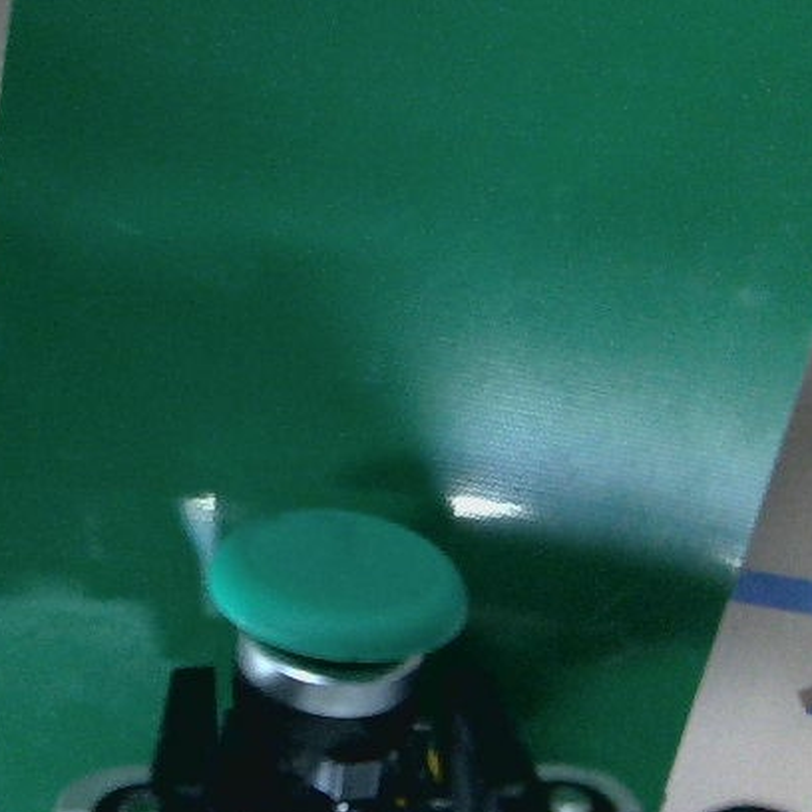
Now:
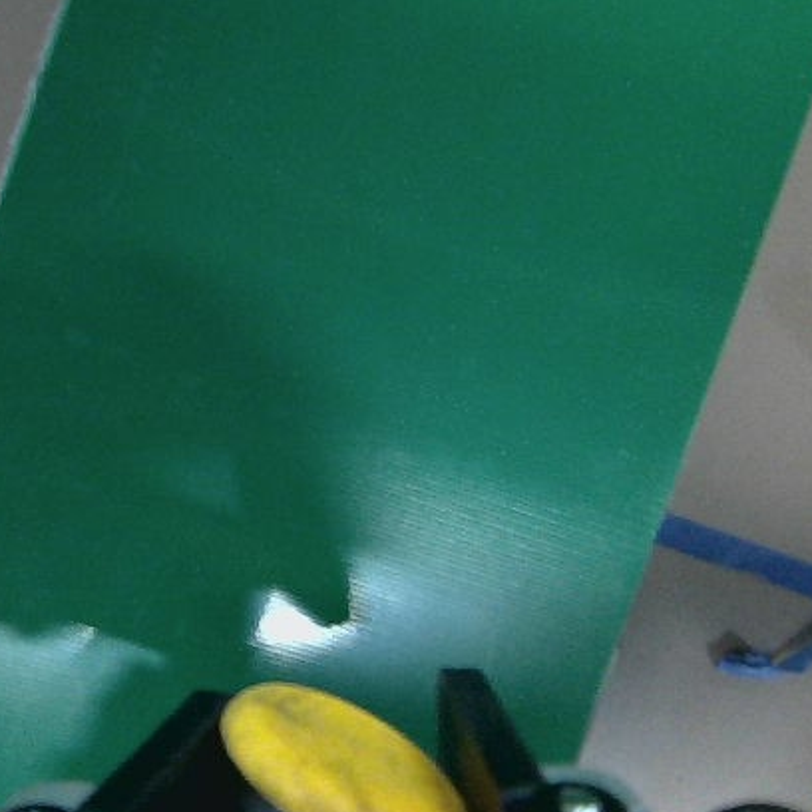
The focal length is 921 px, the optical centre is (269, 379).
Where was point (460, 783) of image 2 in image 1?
on the gripper
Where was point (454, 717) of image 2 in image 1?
on the gripper
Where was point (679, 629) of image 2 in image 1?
[764, 682]
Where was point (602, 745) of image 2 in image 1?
[686, 799]
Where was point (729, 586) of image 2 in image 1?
out of view
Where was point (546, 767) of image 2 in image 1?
on the gripper
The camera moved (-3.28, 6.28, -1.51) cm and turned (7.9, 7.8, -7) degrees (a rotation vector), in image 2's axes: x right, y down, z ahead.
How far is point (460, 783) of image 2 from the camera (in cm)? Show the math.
In image 1: it moves with the camera, so can't triangulate
Depth ~ 14.2 cm
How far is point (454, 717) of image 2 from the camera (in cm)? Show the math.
In image 1: it moves with the camera, so can't triangulate
Depth ~ 14.2 cm
